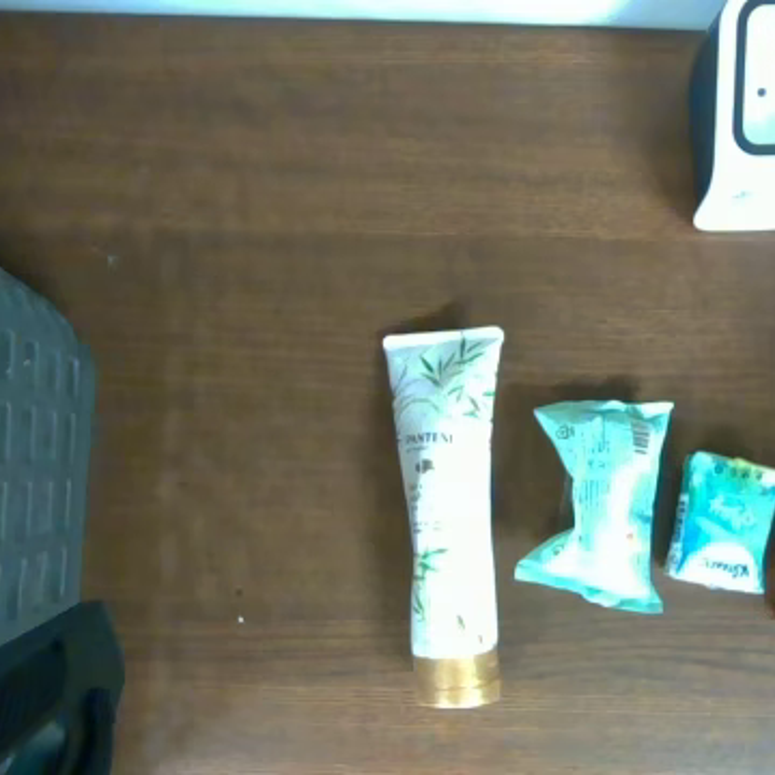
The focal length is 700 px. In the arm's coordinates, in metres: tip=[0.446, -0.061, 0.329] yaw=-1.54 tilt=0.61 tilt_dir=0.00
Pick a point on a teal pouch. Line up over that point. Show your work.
Teal pouch: pixel (590, 560)
Spot straight below the gripper: (456, 529)
Gap right in the image ≈ 0.074 m
Gap up in the image ≈ -0.016 m
Image right, in the arm's axes = (cos(yaw), sin(yaw)) = (cos(-1.54), sin(-1.54)) = (0.031, -1.000)
Image up, in the arm's axes = (-sin(yaw), cos(yaw)) = (1.000, 0.031)
Move = gap right × image right + gap up × image up = 0.074 × (0.031, -1.000) + (-0.016) × (1.000, 0.031) = (-0.014, -0.074) m
Goal = tip + move = (0.446, -0.061) + (-0.014, -0.074) = (0.432, -0.135) m
Length of the move = √((-0.014)² + (-0.074)²) = 0.075 m
Lined up to begin with (within 0.02 m)? 0.075 ≥ 0.02, so no
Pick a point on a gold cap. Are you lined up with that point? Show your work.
Gold cap: pixel (457, 681)
Spot straight below the gripper: (456, 529)
Gap right in the image ≈ 0.002 m
Gap up in the image ≈ -0.081 m
Image right, in the arm's axes = (cos(yaw), sin(yaw)) = (cos(-1.54), sin(-1.54)) = (0.031, -1.000)
Image up, in the arm's axes = (-sin(yaw), cos(yaw)) = (1.000, 0.031)
Move = gap right × image right + gap up × image up = 0.002 × (0.031, -1.000) + (-0.081) × (1.000, 0.031) = (-0.081, -0.005) m
Goal = tip + move = (0.446, -0.061) + (-0.081, -0.005) = (0.365, -0.066) m
Length of the move = √((-0.081)² + (-0.005)²) = 0.081 m
Lined up (within 0.02 m)? 0.081 ≥ 0.02, so no
